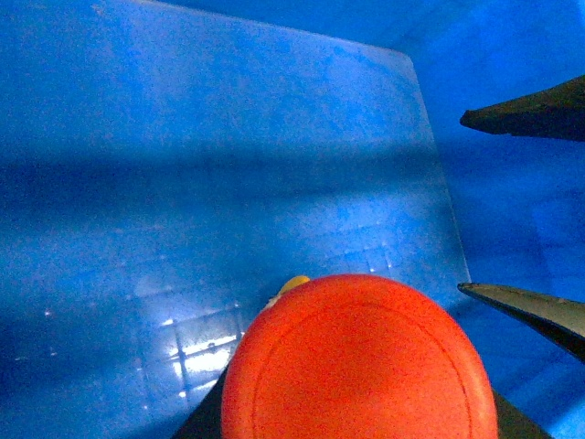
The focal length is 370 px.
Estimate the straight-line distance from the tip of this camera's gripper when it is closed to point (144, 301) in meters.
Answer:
0.174

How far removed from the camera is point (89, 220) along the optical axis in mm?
227

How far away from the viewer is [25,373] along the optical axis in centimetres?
19.8

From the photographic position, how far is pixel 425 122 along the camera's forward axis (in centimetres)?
41.2

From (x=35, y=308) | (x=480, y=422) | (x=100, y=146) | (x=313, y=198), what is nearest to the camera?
(x=480, y=422)

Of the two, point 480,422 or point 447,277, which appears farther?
point 447,277

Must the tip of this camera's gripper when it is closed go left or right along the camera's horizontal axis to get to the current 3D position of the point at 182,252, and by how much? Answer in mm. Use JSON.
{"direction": "left", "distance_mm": 90}

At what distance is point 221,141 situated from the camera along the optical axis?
0.925 feet

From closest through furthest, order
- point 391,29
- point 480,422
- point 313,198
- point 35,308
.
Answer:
point 480,422 < point 35,308 < point 313,198 < point 391,29

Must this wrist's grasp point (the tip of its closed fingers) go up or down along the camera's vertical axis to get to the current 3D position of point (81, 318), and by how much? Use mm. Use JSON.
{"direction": "down", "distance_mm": 30}

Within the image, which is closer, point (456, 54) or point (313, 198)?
point (313, 198)

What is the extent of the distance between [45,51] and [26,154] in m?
0.069

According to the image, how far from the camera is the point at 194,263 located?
0.835ft

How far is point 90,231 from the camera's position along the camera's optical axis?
0.226 m

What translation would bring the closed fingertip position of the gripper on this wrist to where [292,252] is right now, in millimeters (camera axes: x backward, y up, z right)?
(-196, 4, -16)

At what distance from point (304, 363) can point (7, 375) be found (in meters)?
0.212

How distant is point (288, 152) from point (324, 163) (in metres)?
0.036

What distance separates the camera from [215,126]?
0.923 feet

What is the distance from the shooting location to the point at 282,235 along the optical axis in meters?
0.294

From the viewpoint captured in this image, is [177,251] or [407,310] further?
[177,251]

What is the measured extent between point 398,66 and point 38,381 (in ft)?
1.362

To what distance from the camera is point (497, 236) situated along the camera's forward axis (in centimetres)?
36.9

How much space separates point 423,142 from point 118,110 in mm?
302

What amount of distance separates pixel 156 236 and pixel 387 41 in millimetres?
308

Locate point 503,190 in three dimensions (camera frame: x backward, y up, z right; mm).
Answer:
(-359, 38, 197)

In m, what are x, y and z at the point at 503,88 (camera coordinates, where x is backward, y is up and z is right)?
(-0.342, 0.132, 0.188)

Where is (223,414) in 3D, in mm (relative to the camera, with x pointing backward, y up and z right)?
(-62, -31, -13)
